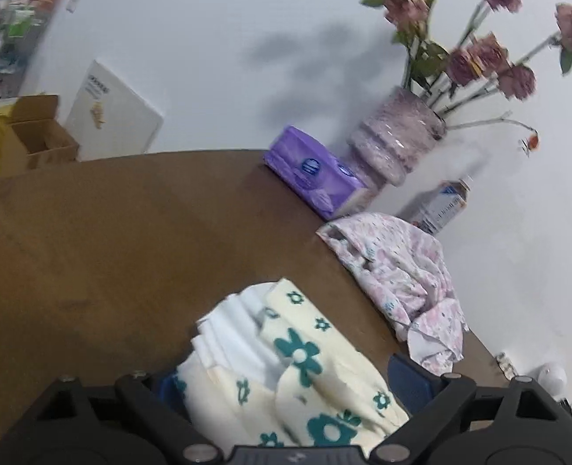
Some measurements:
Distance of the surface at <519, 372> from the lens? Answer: Somewhere near 61.8 cm.
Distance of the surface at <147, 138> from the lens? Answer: Somewhere near 82.8 cm.
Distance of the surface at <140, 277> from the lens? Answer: Somewhere near 18.0 cm.
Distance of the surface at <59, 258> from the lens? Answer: Somewhere near 14.9 cm.
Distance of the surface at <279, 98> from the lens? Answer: Somewhere near 69.4 cm.
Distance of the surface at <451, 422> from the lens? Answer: Somewhere near 6.2 cm.
